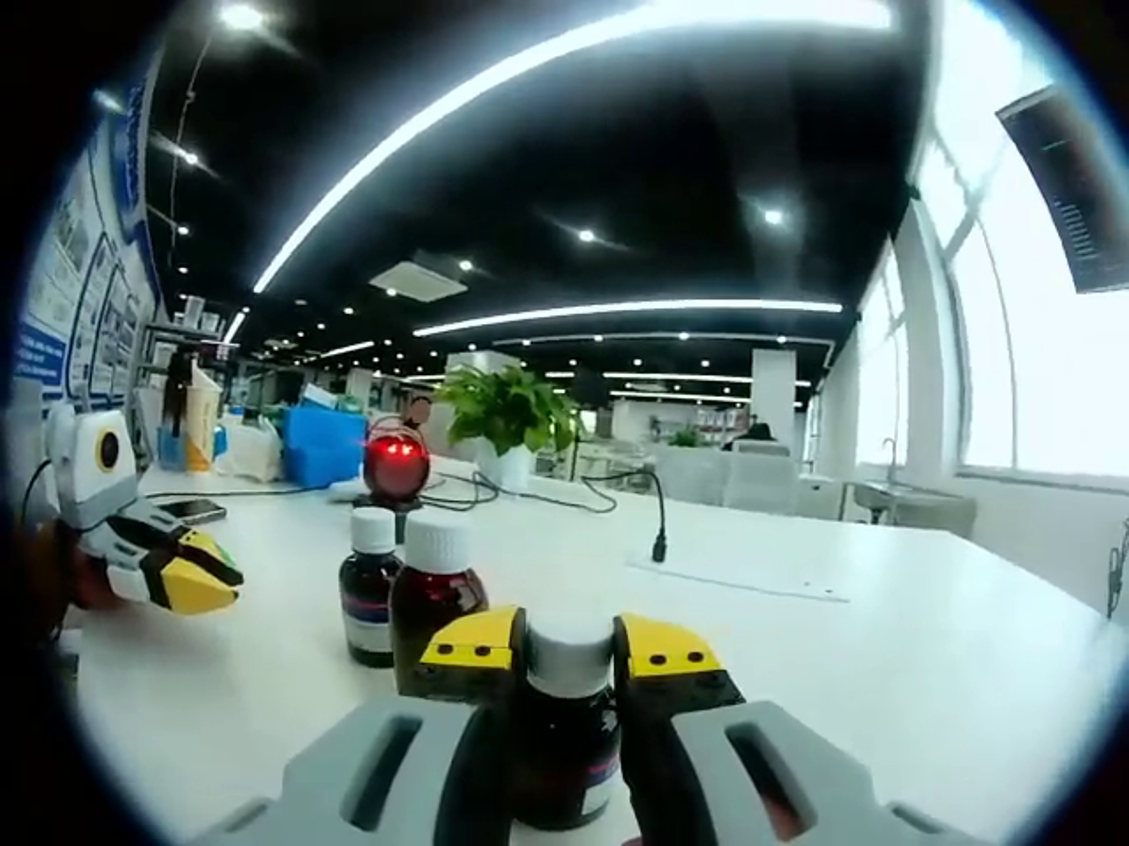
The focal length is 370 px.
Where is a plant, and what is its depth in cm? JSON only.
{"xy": [512, 409], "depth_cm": 85.8}
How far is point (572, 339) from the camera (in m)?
5.211
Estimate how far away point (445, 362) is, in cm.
509.2
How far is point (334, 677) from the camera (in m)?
0.150
